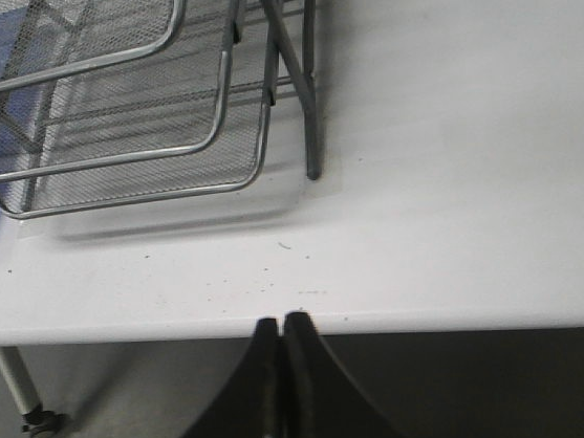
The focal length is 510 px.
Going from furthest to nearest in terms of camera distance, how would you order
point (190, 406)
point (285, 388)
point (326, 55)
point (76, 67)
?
point (190, 406) → point (326, 55) → point (76, 67) → point (285, 388)

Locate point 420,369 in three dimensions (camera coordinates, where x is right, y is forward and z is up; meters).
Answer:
(0.244, 0.993, -0.285)

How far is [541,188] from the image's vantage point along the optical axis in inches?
13.30

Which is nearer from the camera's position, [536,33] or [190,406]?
[536,33]

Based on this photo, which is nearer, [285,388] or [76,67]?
[285,388]

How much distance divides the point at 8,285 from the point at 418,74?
1.285ft

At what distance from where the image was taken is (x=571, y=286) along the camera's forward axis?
30.7 cm

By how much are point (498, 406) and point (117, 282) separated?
767 millimetres

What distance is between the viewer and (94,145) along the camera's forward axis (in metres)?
0.491

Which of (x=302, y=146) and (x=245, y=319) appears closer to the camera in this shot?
(x=245, y=319)

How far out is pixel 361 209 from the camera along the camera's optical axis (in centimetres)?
37.3

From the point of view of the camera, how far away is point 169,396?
1.186 metres

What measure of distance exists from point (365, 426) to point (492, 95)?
358 millimetres

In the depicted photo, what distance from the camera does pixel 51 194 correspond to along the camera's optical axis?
466mm

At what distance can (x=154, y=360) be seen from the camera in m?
1.236

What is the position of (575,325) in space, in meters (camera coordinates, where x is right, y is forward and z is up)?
(0.162, 0.303, -0.061)

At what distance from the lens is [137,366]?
1.246 m

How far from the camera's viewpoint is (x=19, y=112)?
1.609 ft

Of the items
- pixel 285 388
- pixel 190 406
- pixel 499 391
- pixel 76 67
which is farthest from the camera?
pixel 190 406

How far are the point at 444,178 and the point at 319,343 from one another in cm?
28.8

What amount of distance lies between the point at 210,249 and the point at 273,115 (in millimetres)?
128

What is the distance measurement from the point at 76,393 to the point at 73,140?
985 mm

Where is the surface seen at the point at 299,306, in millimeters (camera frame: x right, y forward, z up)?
(5, 355, -60)
